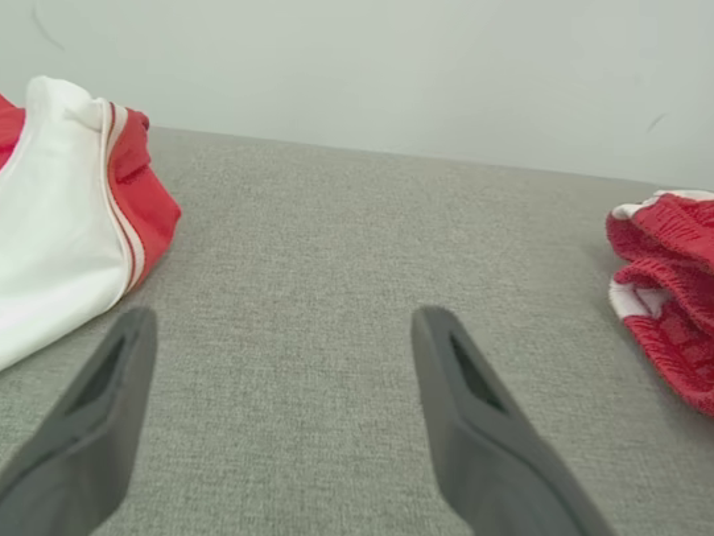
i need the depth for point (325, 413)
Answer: 21.2 centimeters
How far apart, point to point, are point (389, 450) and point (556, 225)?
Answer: 19.2 centimeters
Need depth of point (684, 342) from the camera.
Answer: 25.5 centimeters
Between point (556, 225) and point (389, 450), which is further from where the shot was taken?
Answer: Point (556, 225)
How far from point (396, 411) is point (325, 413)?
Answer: 2.4 centimeters
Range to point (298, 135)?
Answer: 59.4 centimeters
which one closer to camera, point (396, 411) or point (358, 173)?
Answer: Point (396, 411)
